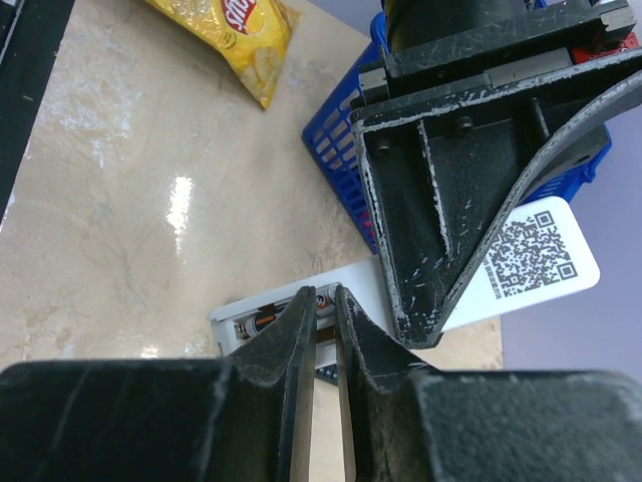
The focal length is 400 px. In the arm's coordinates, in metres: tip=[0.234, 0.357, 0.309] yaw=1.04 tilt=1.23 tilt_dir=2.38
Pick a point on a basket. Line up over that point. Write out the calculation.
Basket: at (336, 171)
Spot straight below the gripper: (325, 294)
Gap right in the image ≈ 0.183 m
Gap up in the image ≈ 0.213 m
Image right, in the arm's axes = (cos(yaw), sin(yaw)) = (cos(1.04), sin(1.04)) = (0.506, 0.862)
Image up, in the arm's axes = (-sin(yaw), cos(yaw)) = (-0.862, 0.506)
Move = gap right × image right + gap up × image up = 0.183 × (0.506, 0.862) + 0.213 × (-0.862, 0.506) = (-0.091, 0.266) m
New position = tip + move = (0.234, 0.357) + (-0.091, 0.266) = (0.143, 0.623) m
Distance to move = √((-0.091)² + 0.266²) = 0.281 m
Already lined up (within 0.02 m)? 0.281 ≥ 0.02, so no
